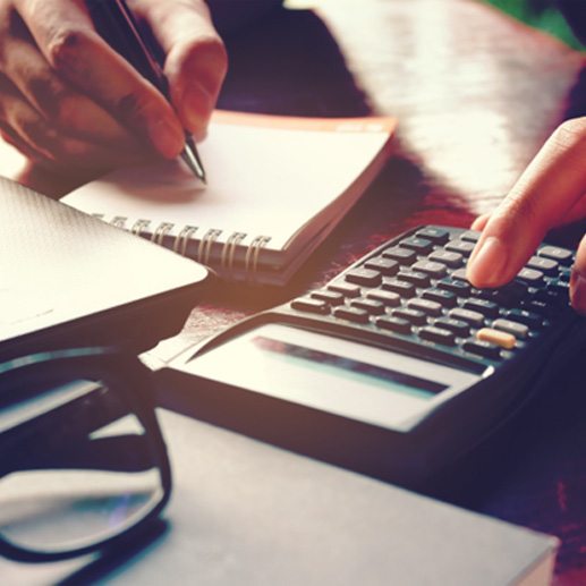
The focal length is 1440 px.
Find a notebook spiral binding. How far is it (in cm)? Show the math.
Location: (203, 241)
Opposite edges: (94, 214), (257, 257)
Apparent size = sqrt((257 - 94)**2 + (257 - 214)**2) = 169 px
Real size ~ 5.8 cm
Depth = focal length * real size / apparent size = 1440 * 5.8 / 169 = 49.4 cm
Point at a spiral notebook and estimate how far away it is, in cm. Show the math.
Location: (248, 193)
Opposite edges: (65, 202), (387, 159)
Apparent size = sqrt((387 - 65)**2 + (202 - 159)**2) = 325 px
Real size ~ 12.3 cm
Depth = focal length * real size / apparent size = 1440 * 12.3 / 325 = 54.5 cm
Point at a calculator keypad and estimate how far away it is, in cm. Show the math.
Location: (444, 296)
Opposite edges: (295, 300), (567, 300)
Apparent size = 567 - 295 = 272 px
Real size ~ 8.1 cm
Depth = focal length * real size / apparent size = 1440 * 8.1 / 272 = 42.9 cm
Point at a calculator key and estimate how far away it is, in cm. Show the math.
Location: (438, 336)
Opposite edges: (419, 330), (455, 340)
Apparent size = sqrt((455 - 419)**2 + (340 - 330)**2) = 37 px
Real size ~ 1.0 cm
Depth = focal length * real size / apparent size = 1440 * 1.0 / 37 = 38.9 cm
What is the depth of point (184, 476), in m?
0.351
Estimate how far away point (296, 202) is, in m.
0.528
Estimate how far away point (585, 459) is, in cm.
38.5
